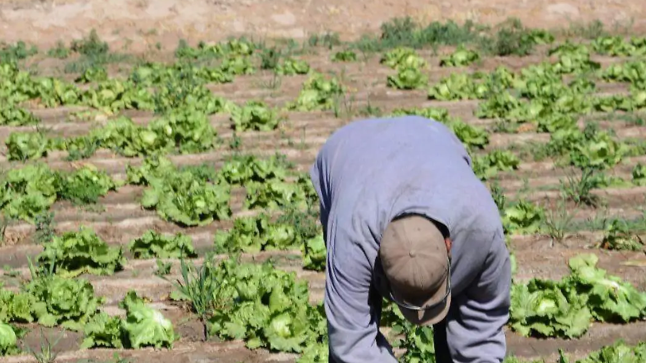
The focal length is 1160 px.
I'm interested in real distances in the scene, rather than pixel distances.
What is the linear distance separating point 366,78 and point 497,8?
6.25 m

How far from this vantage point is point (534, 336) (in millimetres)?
6074

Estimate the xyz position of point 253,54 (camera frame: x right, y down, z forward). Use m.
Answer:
(-0.91, -1.67, 15.22)

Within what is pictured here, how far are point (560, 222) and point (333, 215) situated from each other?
414 centimetres

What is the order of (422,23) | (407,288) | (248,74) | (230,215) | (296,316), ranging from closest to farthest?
(407,288) < (296,316) < (230,215) < (248,74) < (422,23)

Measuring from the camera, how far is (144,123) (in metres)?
11.1

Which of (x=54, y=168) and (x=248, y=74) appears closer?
(x=54, y=168)

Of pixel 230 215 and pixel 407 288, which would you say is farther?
pixel 230 215

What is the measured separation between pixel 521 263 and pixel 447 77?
233 inches

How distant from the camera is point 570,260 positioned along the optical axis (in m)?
6.62

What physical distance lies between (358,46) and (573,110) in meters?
4.89

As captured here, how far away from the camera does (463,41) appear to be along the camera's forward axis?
619 inches

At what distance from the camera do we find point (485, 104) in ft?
36.3

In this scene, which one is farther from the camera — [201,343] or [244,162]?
[244,162]

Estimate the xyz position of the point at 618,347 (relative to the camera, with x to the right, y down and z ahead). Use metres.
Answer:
(1.28, 0.72, 5.17)

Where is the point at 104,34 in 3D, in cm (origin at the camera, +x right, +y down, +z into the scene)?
(-327, -220, 1724)

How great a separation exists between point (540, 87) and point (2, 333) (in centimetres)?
723

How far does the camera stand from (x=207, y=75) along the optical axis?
13.3 m

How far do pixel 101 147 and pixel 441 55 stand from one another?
5663mm

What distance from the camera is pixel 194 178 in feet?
28.0

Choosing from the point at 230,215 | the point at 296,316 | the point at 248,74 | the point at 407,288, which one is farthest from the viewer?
the point at 248,74

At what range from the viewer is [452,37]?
15.9 m

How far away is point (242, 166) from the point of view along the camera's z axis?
878 centimetres
